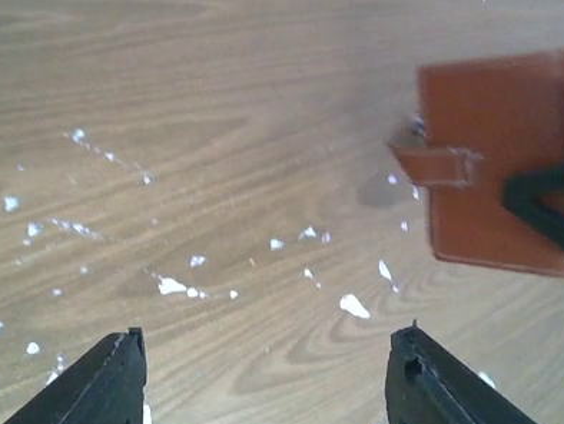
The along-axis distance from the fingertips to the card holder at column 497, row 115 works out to 18 cm.
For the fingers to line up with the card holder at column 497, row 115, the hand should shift 11 cm right.
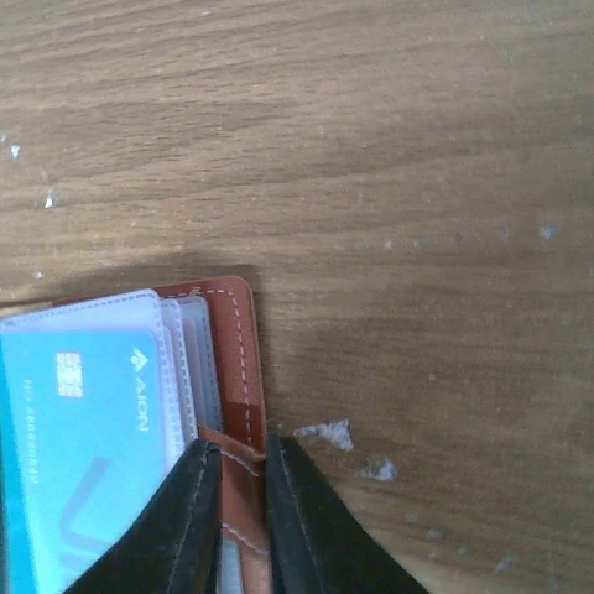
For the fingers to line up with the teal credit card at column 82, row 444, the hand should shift 4 cm left.
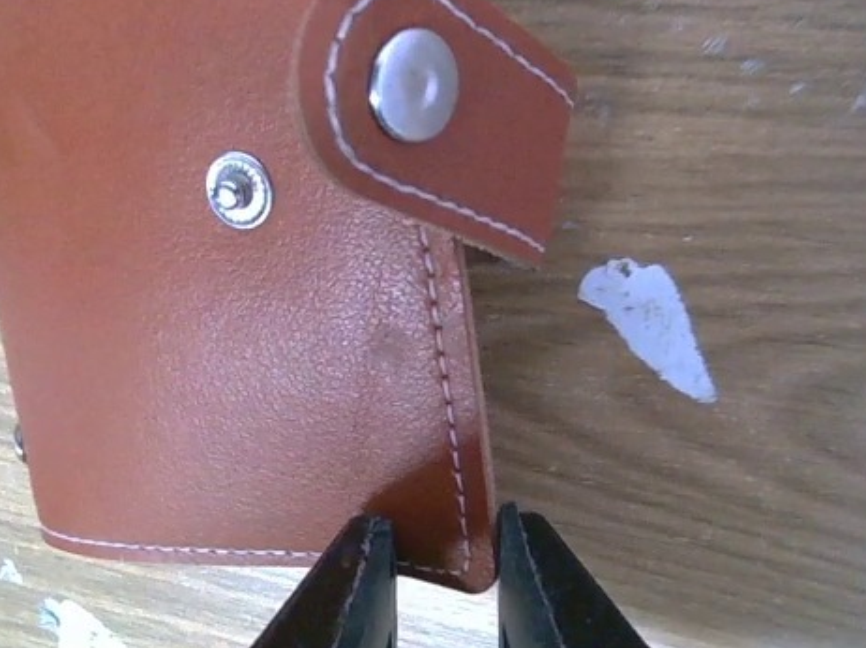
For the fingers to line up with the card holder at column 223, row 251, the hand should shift 3 cm left.
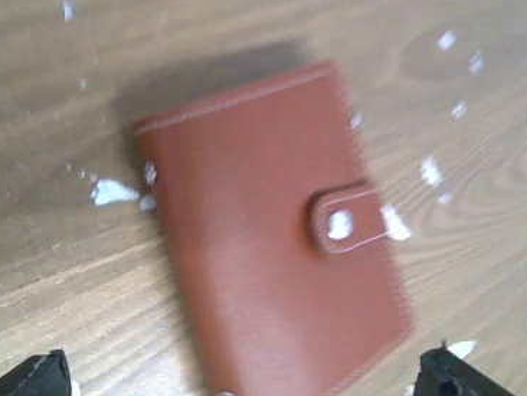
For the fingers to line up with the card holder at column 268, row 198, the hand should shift 1 cm right.
